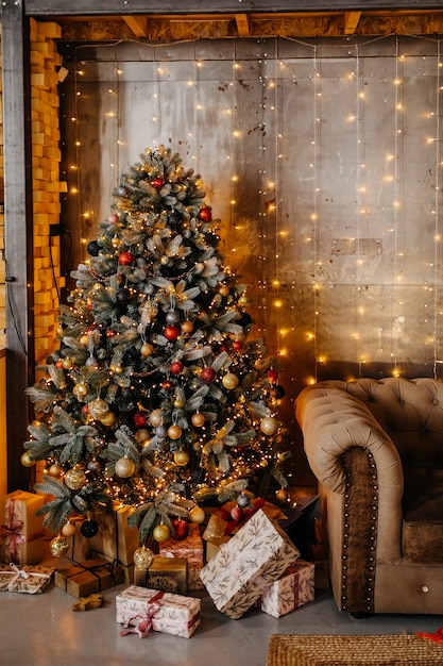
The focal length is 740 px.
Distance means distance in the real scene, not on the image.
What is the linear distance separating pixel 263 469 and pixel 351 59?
2329 millimetres

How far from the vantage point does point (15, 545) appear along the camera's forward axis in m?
3.55

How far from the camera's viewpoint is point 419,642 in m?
2.84

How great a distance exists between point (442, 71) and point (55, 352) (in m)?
2.61

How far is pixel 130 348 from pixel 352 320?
1499mm

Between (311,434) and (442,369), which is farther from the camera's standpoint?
(442,369)

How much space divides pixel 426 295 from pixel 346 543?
1783 mm

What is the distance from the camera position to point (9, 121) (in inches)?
148

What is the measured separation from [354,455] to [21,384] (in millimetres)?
1805

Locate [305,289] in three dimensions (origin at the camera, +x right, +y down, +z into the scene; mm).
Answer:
(489, -251, 4324)

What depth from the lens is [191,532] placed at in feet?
11.7

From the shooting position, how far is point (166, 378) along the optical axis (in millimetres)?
3453

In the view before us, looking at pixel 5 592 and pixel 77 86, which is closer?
pixel 5 592

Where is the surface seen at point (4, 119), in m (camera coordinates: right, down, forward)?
(-1.10, -1.08, 3.76)

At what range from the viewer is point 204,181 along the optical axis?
429cm

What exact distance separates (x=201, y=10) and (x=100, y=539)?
2.64 meters

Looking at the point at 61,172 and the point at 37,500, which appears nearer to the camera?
the point at 37,500

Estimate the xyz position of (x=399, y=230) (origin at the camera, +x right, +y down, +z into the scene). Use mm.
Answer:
(1023, -587, 4250)

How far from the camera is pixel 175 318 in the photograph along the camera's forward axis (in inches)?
132

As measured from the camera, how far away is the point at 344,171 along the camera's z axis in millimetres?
4230

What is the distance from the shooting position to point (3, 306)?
400 cm
